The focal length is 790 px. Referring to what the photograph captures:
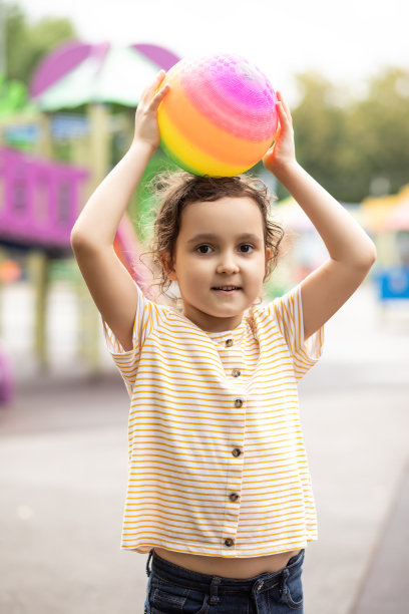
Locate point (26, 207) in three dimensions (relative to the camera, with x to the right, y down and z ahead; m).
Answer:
(-1.80, -1.01, 8.05)

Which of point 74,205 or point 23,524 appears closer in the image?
point 23,524

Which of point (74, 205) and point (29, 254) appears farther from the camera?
point (29, 254)

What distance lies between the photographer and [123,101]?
831cm

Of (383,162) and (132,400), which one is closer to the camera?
(132,400)

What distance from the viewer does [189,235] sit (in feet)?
5.87

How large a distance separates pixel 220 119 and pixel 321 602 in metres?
2.14

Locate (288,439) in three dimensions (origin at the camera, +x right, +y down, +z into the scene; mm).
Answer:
(190, 302, 1806)

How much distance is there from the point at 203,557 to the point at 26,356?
9.07m

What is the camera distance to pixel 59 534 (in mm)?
3859

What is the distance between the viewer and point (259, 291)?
182cm

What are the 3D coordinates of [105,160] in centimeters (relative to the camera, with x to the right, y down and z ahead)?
(-107, -160, 863)

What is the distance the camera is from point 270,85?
5.89ft

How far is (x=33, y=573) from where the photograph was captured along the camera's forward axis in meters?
3.40

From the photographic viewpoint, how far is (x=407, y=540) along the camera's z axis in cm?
381

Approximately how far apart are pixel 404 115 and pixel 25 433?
43.8 meters

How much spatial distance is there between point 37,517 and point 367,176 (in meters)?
44.6

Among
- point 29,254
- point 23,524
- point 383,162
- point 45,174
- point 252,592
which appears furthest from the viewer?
point 383,162

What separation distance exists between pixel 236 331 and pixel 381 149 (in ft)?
153

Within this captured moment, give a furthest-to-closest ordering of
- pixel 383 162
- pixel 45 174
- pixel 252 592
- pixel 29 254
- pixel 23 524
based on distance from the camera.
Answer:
pixel 383 162
pixel 29 254
pixel 45 174
pixel 23 524
pixel 252 592

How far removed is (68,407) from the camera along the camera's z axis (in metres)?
7.03

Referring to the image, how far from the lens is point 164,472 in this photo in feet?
5.78

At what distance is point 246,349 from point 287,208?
22.0 m
